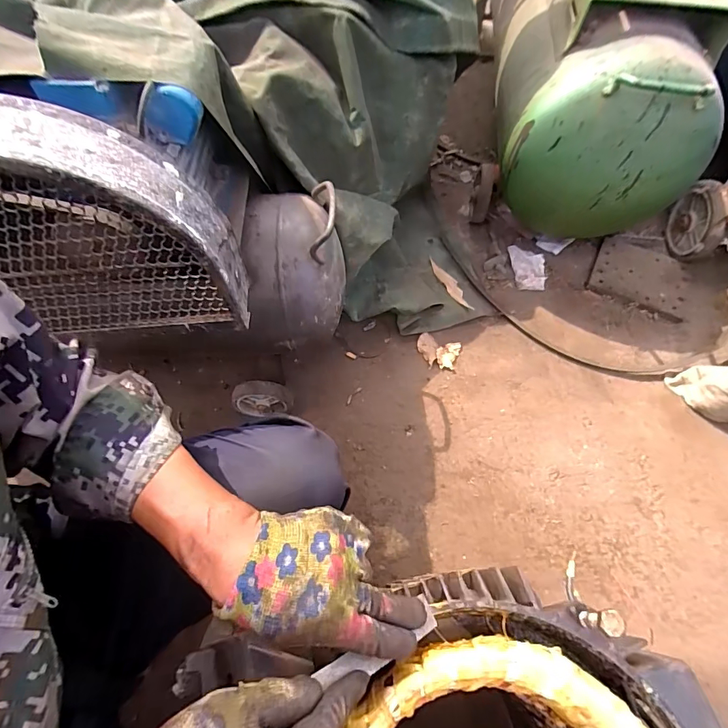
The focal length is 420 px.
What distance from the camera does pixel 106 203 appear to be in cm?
36.6

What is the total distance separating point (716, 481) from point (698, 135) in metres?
0.625

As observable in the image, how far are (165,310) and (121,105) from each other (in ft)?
0.714

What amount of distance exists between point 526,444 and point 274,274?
0.597 metres

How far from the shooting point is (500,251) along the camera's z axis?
108.8cm

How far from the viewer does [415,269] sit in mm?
1079

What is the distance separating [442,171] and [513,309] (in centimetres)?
53.4

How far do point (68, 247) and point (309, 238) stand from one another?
31.8 centimetres

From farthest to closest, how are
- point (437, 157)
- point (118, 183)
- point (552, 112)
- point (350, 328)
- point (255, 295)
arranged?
point (437, 157) > point (350, 328) > point (552, 112) > point (255, 295) > point (118, 183)

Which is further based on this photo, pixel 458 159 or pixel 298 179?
pixel 458 159

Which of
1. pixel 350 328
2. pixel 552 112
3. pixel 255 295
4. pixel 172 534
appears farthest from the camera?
pixel 350 328

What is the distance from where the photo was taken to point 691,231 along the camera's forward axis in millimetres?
999

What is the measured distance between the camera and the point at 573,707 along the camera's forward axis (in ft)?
1.029

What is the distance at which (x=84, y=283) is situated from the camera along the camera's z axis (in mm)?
459

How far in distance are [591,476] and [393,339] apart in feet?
1.617

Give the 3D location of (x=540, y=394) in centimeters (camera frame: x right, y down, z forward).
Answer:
(38.0, 6.6, 90.3)

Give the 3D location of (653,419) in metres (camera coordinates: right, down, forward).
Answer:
(0.601, 0.115, 0.870)

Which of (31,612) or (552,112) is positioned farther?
(552,112)

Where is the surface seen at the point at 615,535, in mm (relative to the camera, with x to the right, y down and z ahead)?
(464, 316, 771)

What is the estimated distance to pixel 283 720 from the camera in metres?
0.250

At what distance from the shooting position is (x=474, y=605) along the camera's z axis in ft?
1.177

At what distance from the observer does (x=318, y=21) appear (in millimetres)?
660
